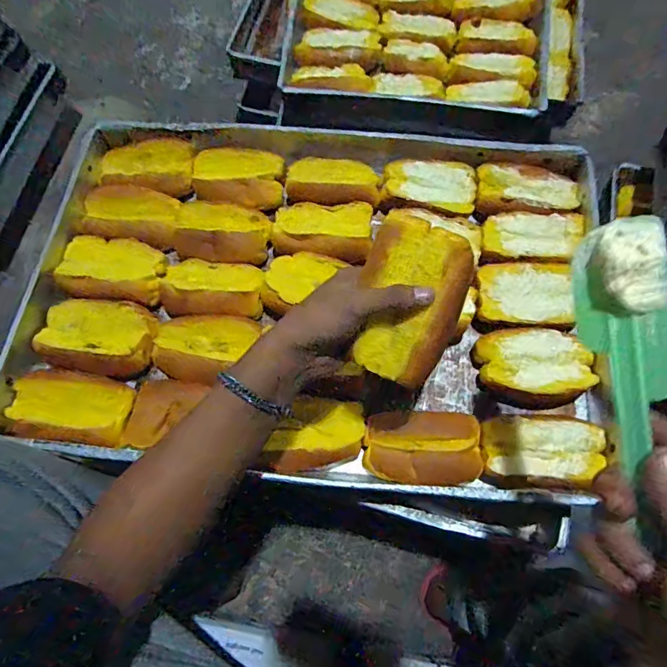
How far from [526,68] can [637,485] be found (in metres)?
0.699

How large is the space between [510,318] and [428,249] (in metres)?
0.213

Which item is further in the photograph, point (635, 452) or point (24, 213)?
point (24, 213)

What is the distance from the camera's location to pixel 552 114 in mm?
796

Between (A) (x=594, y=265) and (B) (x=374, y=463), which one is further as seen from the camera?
(B) (x=374, y=463)

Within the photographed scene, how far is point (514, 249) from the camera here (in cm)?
52.9

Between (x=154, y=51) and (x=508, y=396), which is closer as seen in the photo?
(x=508, y=396)

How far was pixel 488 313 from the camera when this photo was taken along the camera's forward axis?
0.500m

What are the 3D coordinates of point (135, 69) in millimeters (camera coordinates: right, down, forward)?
(-454, -605, 1058)

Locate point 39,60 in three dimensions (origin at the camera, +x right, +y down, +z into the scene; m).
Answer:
(-0.565, -0.523, 0.886)

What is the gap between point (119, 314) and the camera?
0.507 m

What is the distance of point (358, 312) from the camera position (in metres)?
0.326

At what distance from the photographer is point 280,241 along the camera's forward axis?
567mm

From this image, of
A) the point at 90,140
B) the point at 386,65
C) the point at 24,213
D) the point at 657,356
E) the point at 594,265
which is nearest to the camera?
the point at 657,356

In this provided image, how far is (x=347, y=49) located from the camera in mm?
760

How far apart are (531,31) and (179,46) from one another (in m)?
0.798

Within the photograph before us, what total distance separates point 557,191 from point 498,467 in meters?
0.337

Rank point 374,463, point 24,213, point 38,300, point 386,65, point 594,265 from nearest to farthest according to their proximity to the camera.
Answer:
point 594,265, point 374,463, point 38,300, point 386,65, point 24,213

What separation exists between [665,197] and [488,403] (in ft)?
1.605

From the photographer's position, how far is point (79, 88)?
98.1cm

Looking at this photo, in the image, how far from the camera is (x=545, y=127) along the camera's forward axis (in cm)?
80.0

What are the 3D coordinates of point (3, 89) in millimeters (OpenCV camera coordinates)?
(-590, -436, 826)

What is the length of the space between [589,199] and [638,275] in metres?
0.361
